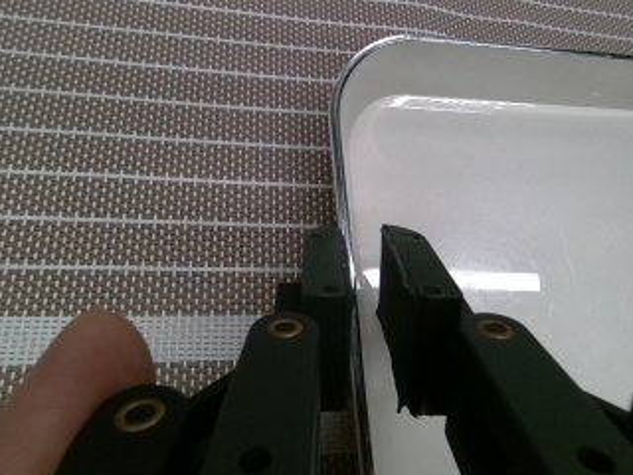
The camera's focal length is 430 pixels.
Point to the tray.
Answer:
(539, 198)
depth of point (554, 127)
Answer:
about 14.2 centimeters
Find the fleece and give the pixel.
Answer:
not visible
